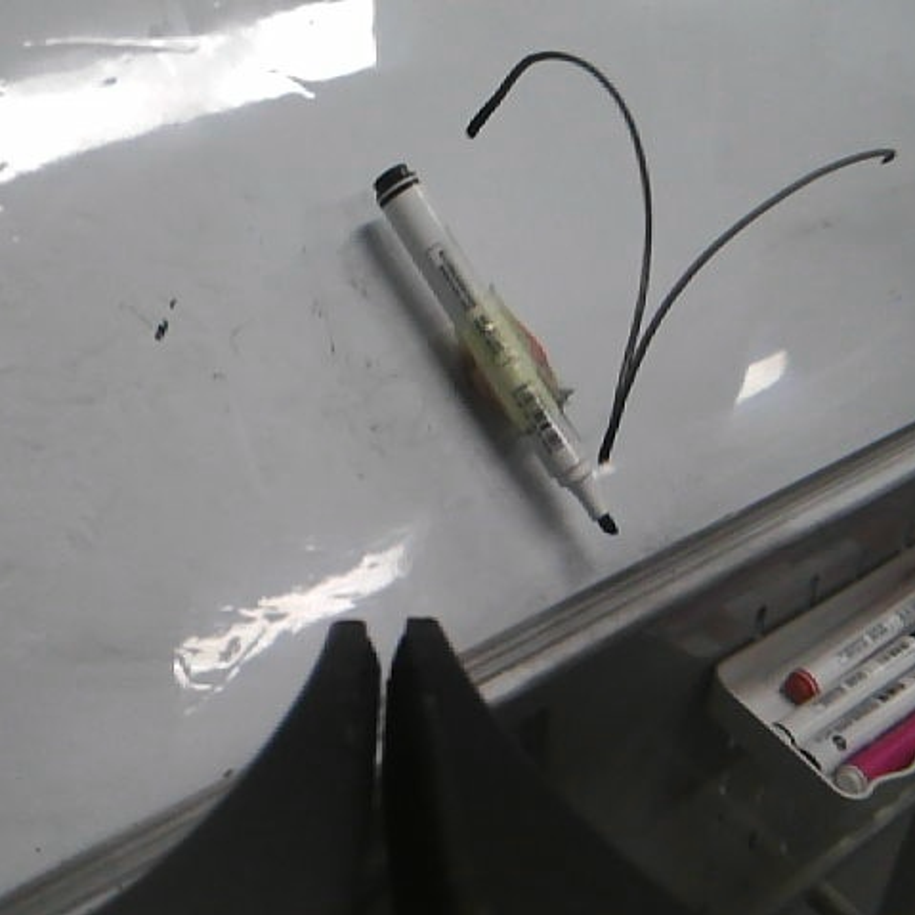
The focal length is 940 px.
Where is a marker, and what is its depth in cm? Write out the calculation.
Location: (528, 392)
Edges: (393, 169), (612, 534)
Span in the image = sqrt((612 - 393)^2 + (534 - 169)^2) = 426 px
Actual span ≈ 14.1 cm
Distance from the camera = focal length * actual span / span in the image = 940 * 14.1 / 426 = 31.1 cm
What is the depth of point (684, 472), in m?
0.341
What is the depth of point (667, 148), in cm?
36.7
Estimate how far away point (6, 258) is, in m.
0.270
